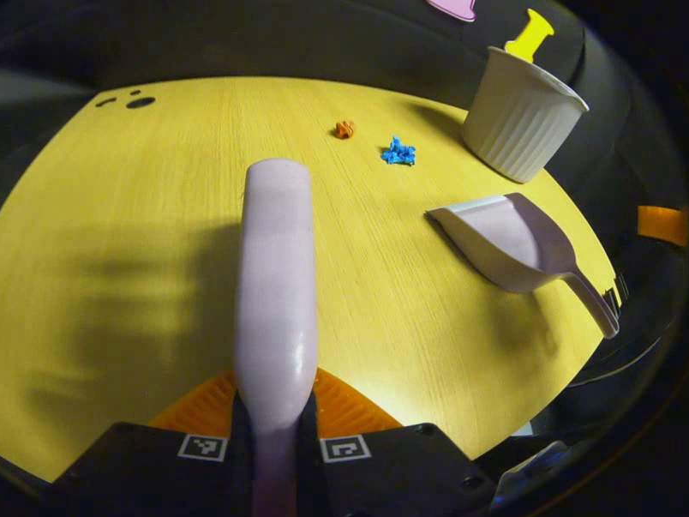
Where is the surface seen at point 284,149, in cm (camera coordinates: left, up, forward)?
(6.6, 14.9, 30.1)

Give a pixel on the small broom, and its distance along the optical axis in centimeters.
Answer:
[275,273], 11.2 centimeters

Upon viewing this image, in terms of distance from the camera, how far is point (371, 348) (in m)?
0.198

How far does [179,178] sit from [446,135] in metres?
0.506

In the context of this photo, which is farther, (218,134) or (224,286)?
(218,134)

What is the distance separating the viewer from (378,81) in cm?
51.7

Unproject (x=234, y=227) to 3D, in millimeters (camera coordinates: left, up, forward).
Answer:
(92, 30, 216)

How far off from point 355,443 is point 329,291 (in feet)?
0.489

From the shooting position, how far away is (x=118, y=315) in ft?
0.464

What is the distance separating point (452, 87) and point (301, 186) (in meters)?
0.686

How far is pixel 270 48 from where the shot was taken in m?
0.361

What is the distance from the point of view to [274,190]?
12.5 cm

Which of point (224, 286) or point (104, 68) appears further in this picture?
point (104, 68)

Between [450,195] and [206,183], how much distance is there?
1.004 ft

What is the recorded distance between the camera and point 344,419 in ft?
0.307

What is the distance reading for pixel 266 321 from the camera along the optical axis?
10.4 cm

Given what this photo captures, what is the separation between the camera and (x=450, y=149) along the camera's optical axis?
0.448 m
